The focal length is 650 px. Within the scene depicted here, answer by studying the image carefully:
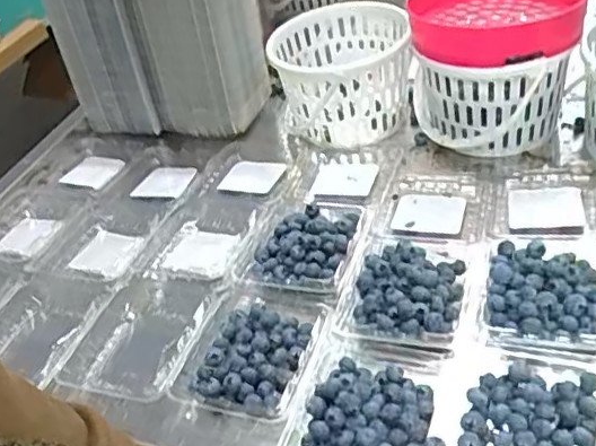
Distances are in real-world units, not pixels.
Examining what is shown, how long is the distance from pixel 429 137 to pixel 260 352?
0.359 metres

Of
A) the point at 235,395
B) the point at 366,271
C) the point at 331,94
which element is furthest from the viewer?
the point at 331,94

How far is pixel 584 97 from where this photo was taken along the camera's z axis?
2.313 feet

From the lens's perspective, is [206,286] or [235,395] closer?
[235,395]

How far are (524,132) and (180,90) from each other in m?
0.414

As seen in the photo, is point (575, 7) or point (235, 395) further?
point (575, 7)

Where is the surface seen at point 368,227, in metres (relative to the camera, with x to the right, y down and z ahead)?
(0.070, 0.004, 0.647)

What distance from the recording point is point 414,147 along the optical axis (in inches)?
30.69

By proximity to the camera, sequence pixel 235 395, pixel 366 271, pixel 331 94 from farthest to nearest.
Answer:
pixel 331 94 → pixel 366 271 → pixel 235 395

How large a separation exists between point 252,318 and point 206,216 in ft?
0.598

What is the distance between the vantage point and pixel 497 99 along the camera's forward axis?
669 millimetres

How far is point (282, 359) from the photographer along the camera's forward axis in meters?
0.550

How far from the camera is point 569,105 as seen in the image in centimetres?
75.5

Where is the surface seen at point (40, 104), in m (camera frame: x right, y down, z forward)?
(-0.776, -0.357, 1.966)

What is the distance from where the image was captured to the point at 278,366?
0.548 m

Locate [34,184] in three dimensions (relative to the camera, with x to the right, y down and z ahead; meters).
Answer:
(-0.332, -0.048, 0.823)

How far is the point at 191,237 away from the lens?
2.335 feet

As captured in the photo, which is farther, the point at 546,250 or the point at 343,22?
the point at 343,22

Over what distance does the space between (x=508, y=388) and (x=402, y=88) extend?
0.412 meters

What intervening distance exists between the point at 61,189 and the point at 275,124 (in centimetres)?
28.8

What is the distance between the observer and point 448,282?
579 millimetres

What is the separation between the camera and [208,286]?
63.7 cm

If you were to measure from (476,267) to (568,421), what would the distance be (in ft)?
0.522
